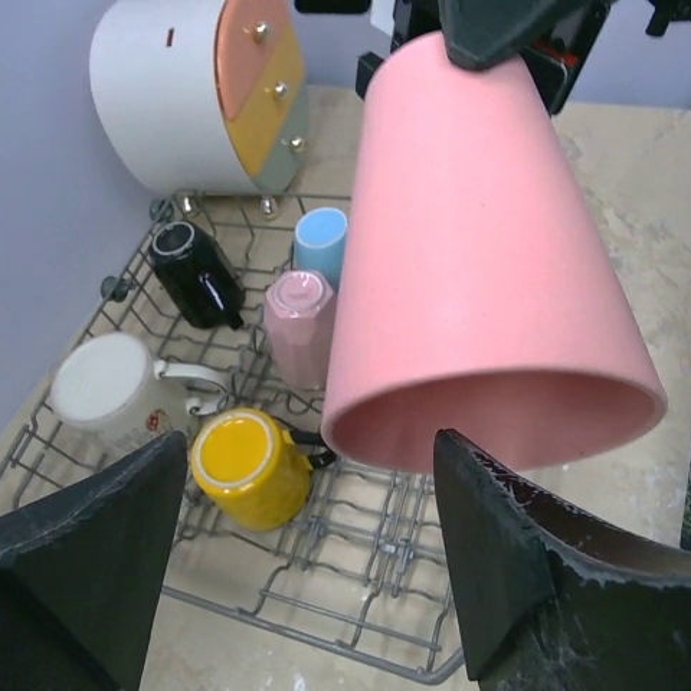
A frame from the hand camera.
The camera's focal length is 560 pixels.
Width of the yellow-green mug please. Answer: 11.5 centimetres
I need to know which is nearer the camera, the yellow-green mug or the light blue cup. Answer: The yellow-green mug
